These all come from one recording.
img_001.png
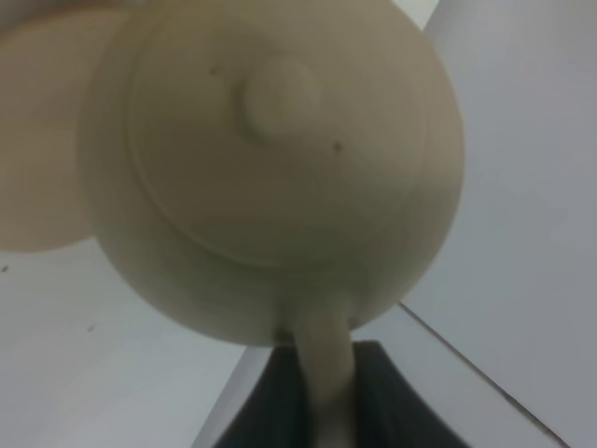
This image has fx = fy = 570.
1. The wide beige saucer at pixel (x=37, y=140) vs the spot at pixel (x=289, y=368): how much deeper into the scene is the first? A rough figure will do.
11cm
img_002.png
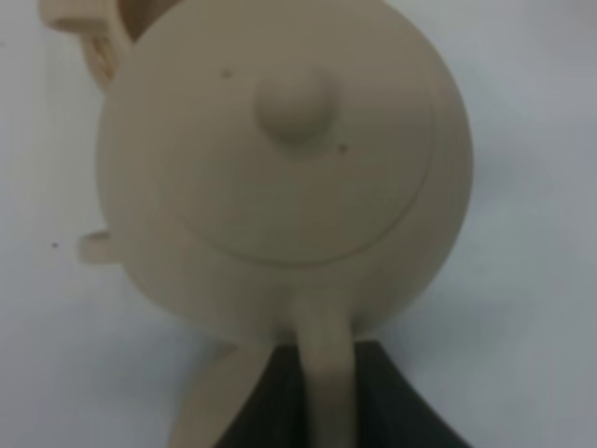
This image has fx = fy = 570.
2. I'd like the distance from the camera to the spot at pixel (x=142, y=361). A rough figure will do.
22cm
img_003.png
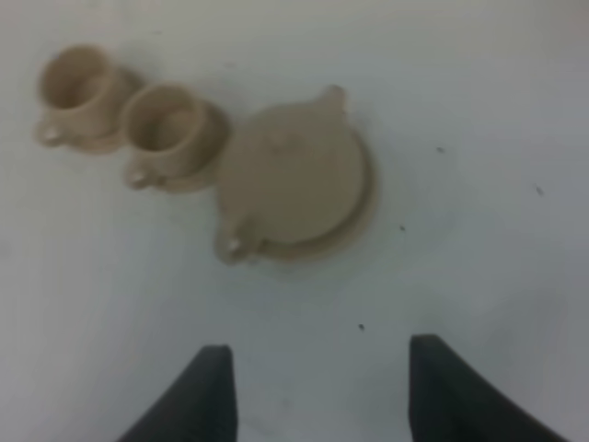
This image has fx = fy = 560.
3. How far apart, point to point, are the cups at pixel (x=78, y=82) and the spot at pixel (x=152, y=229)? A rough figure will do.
12cm
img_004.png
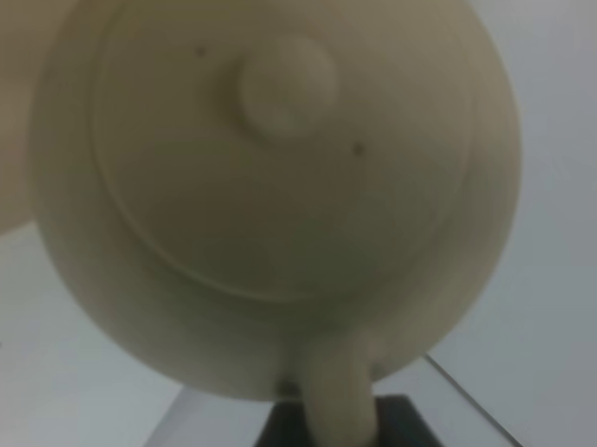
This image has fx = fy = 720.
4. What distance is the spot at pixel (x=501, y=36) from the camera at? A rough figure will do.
44cm
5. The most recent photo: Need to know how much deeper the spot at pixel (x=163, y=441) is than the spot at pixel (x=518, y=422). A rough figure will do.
16cm
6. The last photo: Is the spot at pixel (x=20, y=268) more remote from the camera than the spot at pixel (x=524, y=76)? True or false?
false
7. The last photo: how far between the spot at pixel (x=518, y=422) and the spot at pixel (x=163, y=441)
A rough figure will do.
31cm
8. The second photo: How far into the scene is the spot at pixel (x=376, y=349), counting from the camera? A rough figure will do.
11cm
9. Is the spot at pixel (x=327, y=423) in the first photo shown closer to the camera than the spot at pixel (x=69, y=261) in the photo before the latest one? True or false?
true
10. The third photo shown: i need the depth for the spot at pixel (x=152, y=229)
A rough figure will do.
39cm
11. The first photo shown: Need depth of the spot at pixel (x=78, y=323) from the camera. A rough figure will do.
32cm
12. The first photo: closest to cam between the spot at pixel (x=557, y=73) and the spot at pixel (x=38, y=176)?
the spot at pixel (x=38, y=176)
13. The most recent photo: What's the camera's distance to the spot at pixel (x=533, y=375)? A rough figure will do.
45cm
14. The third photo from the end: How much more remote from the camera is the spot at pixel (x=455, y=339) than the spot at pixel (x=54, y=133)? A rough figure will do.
8cm
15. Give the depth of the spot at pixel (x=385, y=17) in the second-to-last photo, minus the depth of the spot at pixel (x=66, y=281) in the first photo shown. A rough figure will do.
14cm
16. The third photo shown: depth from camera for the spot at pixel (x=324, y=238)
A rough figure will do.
36cm
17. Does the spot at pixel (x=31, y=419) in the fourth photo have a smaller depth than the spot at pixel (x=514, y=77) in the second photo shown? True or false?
false
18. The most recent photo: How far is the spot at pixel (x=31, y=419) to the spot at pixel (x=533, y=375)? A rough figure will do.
30cm
